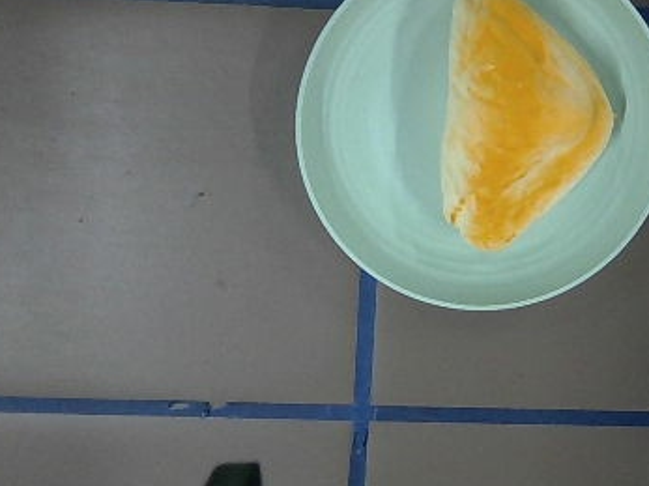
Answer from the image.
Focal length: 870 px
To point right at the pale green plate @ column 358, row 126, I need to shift 2.6 in to the left and 1.7 in up.
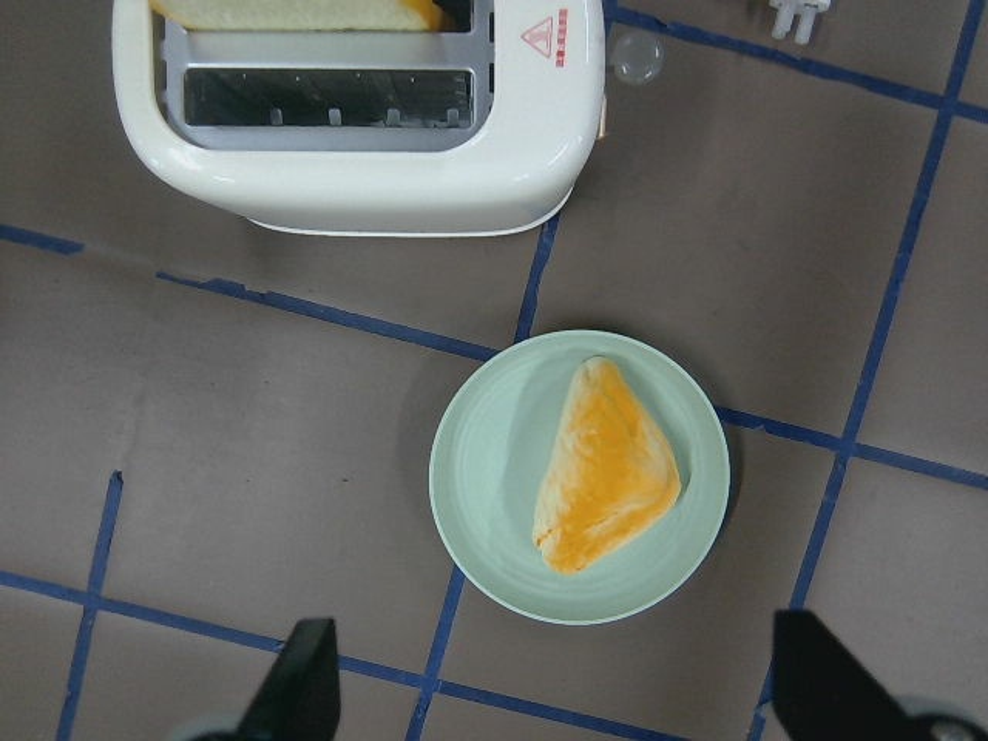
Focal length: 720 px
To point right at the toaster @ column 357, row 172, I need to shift 2.9 in to the left and 5.0 in up.
